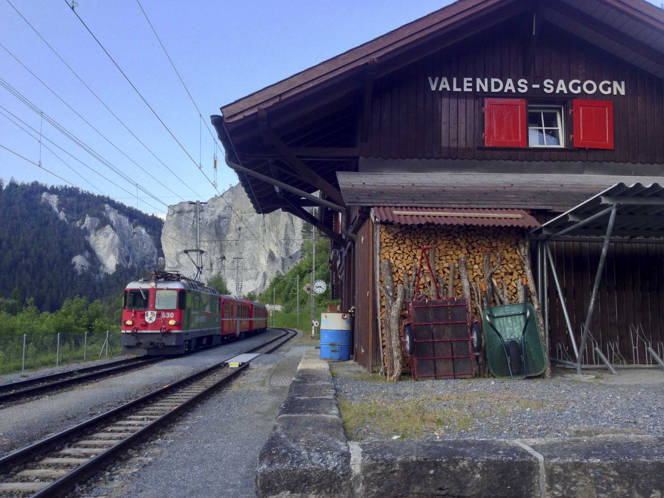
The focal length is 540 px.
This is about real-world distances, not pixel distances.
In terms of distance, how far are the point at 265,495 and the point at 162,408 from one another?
18.7ft

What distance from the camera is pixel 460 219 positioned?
8422mm

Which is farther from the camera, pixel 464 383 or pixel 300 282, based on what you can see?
pixel 300 282

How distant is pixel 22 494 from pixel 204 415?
11.6ft

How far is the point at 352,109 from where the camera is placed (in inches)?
451

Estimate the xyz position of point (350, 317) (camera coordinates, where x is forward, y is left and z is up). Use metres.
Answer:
(11.75, -0.41, -1.50)

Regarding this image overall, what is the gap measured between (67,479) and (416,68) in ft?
30.2

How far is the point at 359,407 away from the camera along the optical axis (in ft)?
17.8

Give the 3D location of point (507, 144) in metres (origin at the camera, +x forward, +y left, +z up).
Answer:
(10.70, -3.48, 2.07)

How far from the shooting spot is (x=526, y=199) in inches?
368

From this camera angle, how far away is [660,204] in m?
7.16

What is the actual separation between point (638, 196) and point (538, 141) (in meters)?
4.13

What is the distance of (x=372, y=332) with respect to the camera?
8.84m

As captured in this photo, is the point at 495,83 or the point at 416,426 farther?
the point at 495,83

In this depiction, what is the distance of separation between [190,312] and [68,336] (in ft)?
13.7

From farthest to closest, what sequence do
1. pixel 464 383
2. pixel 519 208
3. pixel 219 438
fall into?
pixel 519 208 → pixel 464 383 → pixel 219 438

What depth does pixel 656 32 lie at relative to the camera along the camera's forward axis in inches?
399

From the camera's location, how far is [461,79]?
10820 mm

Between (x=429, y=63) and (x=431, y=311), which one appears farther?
(x=429, y=63)

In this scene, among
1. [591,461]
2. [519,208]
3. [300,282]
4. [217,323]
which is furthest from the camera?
[300,282]

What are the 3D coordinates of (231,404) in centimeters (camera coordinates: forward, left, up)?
(859, 159, -247)

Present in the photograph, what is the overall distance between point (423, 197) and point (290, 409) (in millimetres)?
5316

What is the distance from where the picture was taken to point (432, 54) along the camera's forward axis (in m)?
10.8
